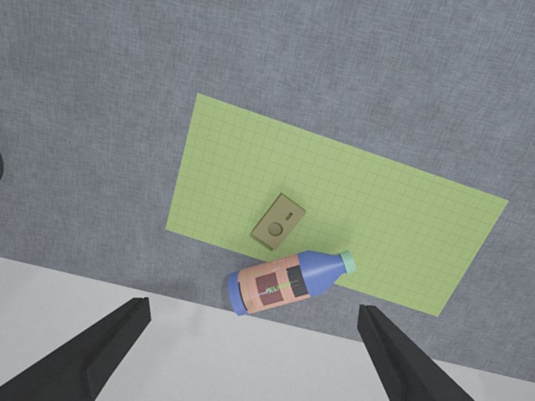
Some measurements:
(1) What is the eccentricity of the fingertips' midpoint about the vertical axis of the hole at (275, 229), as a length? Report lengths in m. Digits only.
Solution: 0.041
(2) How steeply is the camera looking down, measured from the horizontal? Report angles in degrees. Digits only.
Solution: 76
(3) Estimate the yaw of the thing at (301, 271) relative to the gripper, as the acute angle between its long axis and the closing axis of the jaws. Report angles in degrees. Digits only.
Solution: 20
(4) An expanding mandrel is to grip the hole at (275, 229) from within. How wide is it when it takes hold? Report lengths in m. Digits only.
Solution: 0.022
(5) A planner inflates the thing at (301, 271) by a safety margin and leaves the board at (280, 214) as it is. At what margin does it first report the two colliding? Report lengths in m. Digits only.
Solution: 0.013
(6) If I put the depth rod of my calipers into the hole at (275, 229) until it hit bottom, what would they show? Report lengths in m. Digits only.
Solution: 0.008
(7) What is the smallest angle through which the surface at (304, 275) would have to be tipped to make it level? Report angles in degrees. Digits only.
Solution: 30
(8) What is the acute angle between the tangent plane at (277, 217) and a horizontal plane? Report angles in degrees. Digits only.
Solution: 0
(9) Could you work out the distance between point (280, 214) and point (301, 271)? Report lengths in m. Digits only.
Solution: 0.081
